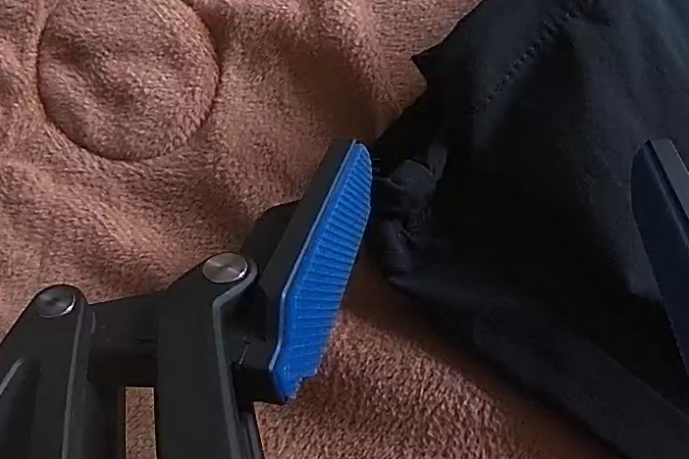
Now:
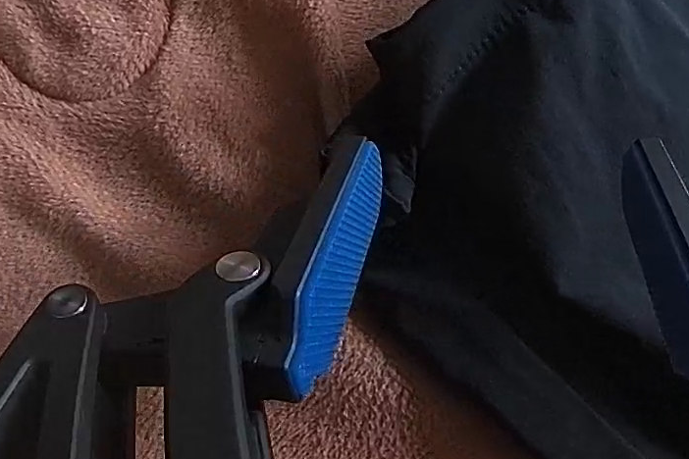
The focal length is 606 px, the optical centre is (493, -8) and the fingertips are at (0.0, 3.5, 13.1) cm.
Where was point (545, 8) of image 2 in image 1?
[585, 13]
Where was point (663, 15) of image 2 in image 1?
out of view
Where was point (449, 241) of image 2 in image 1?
[513, 252]
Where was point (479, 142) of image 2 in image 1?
[534, 156]
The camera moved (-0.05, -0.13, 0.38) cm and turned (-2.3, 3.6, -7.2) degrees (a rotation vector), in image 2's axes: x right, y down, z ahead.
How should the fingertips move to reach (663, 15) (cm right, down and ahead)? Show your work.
Same point in image 1: out of view, so can't triangulate
Estimated depth ≈ 18.5 cm
Right of the camera ≈ 5.4 cm
Down from the camera ≈ 0.7 cm
Offset = (right, down, depth) - fingertips = (5.4, 0.7, 18.5) - (0.0, 3.5, 13.1) = (5.4, -2.8, 5.4) cm
Would the fingertips close on that exact spot? no
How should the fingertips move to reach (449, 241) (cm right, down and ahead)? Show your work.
Same point in image 1: (513, 252)
Lens distortion: too large to triangulate
Estimated depth ≈ 12.5 cm
Right of the camera ≈ -1.0 cm
Down from the camera ≈ 5.5 cm
Offset = (right, down, depth) - fingertips = (-1.0, 5.5, 12.5) - (0.0, 3.5, 13.1) = (-1.0, 2.0, -0.6) cm
Would the fingertips close on that exact spot? maybe
